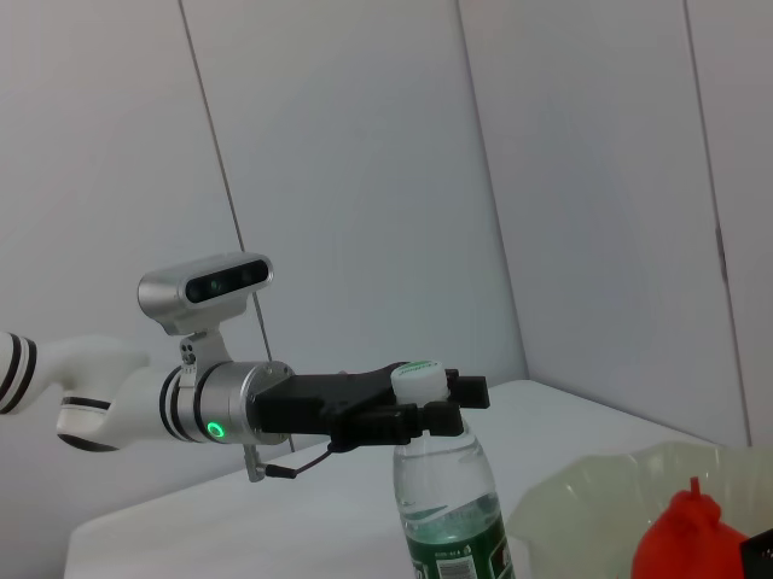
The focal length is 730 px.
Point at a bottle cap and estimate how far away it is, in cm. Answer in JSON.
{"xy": [419, 382], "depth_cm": 43.2}
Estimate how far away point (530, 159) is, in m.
0.874
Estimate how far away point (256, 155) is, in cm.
87.2
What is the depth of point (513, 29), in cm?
84.1
